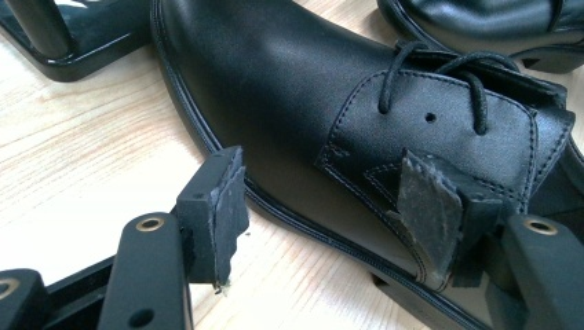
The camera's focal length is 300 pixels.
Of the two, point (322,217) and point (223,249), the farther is point (322,217).
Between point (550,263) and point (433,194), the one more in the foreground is point (550,263).
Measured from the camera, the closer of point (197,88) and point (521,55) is point (197,88).
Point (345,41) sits 136 millimetres from the camera.
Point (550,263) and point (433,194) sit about 30 millimetres from each other.
